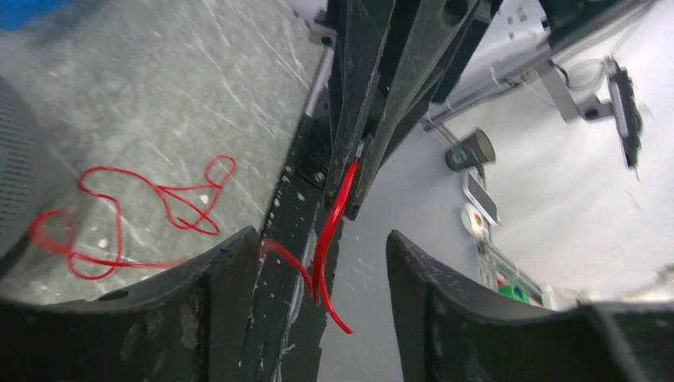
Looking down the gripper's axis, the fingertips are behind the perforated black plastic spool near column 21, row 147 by 88mm.
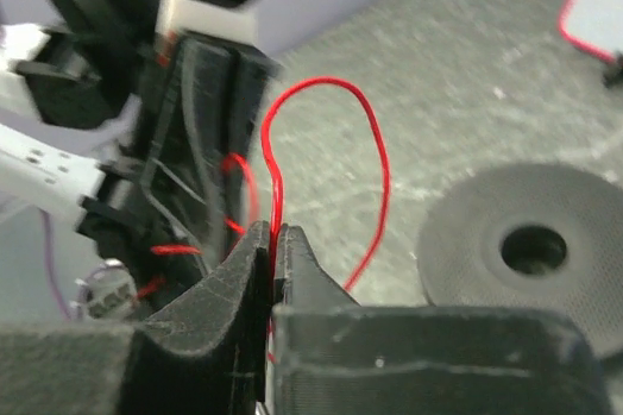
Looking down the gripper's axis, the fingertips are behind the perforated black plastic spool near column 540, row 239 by 175mm.
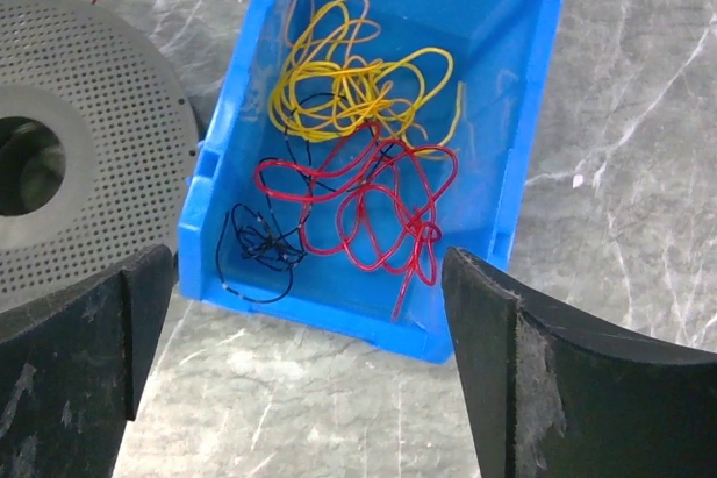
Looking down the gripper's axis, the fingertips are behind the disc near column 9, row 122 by 127mm.
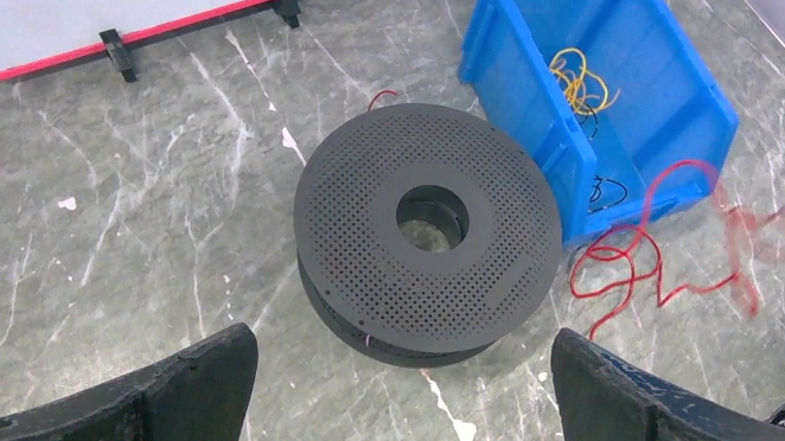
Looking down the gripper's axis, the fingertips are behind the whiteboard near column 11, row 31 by 304mm.
